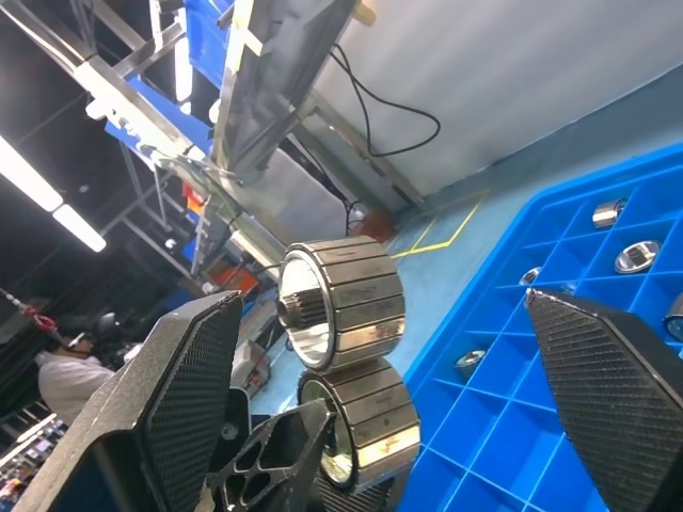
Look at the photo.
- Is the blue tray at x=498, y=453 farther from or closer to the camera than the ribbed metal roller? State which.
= farther
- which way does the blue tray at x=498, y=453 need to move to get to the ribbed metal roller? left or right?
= left
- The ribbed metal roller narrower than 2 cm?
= no
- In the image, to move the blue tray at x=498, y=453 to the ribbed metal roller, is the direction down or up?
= up
